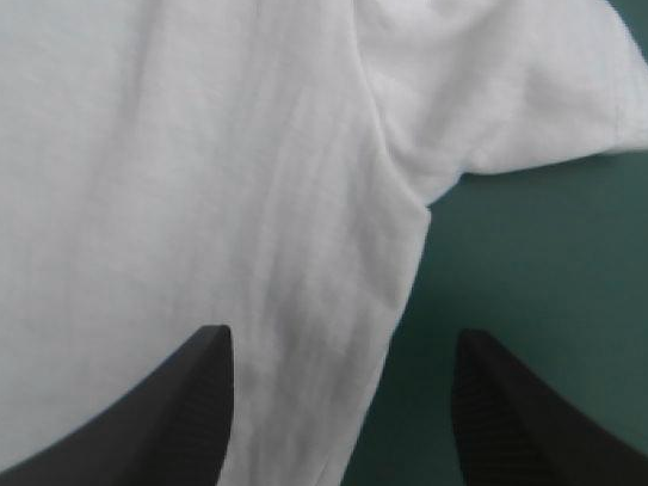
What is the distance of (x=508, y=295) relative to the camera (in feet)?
0.536

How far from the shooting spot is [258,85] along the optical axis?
0.556 ft

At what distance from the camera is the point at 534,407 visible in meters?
0.089

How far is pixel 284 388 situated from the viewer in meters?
0.165

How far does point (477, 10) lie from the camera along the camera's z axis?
0.535ft

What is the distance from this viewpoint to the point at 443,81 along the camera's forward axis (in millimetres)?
165

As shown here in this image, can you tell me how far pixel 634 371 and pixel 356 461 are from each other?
0.079 meters

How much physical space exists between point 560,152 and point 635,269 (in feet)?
0.124

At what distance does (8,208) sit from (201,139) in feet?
0.191

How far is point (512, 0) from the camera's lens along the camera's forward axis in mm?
164

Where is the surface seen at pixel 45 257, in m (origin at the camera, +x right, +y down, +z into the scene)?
(-0.079, 0.004, 0.171)

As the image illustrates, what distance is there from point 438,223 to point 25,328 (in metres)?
0.120

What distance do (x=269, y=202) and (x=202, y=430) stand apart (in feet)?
0.259

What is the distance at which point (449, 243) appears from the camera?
0.539 feet

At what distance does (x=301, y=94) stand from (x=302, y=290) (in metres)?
0.056

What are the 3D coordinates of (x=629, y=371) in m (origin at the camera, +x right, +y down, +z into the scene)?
(0.083, 0.035, 0.161)

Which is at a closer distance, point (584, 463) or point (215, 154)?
point (584, 463)

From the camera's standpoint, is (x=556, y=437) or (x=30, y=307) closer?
(x=556, y=437)

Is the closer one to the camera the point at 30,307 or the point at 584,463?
the point at 584,463

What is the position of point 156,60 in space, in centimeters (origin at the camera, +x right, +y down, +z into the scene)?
(-4.8, -5.2, 16.9)

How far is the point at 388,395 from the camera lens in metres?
0.165
